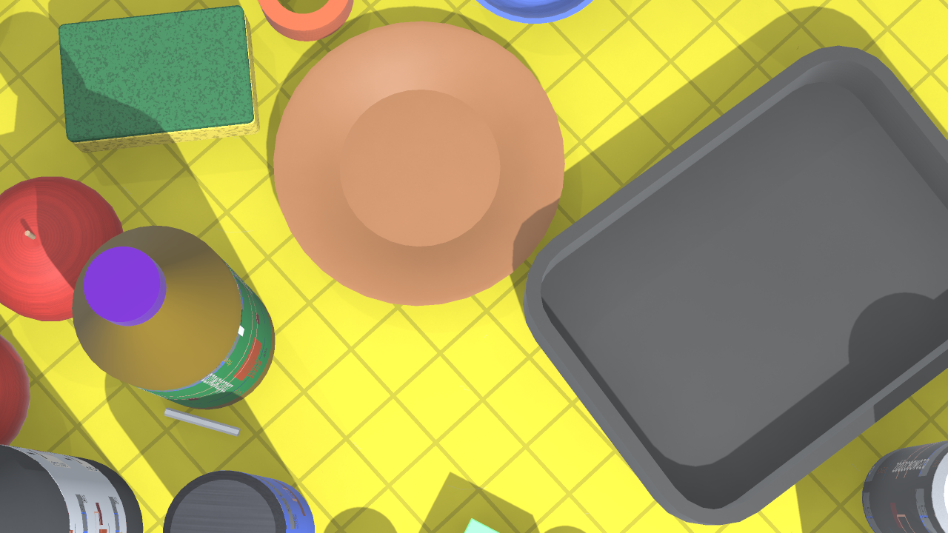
Q1. Out of the bottle near (172, 319) and the point at (246, 106), which is closer in? Answer in a sentence.
A1. Measured from the camera, the closer of the bottle near (172, 319) and the point at (246, 106) is the bottle near (172, 319).

Q2. depth of the tray near (758, 288)
Answer in a sentence.
A2. The tray near (758, 288) appears at a camera distance of 32.8 inches.

Q3. Let me know whether the point at (718, 163) is farther from the camera than 52 inches. (yes/no)
A3. no

Q4. how far is the tray near (758, 288) from the bottle near (172, 319) in real life
Answer in a sentence.
A4. The distance separating the bottle near (172, 319) and the tray near (758, 288) is roughly 12.7 inches.

Q5. What's the depth of the sponge near (158, 78) in this frame? Answer in a sentence.
A5. The distance between the lens and the sponge near (158, 78) is 32.4 inches.

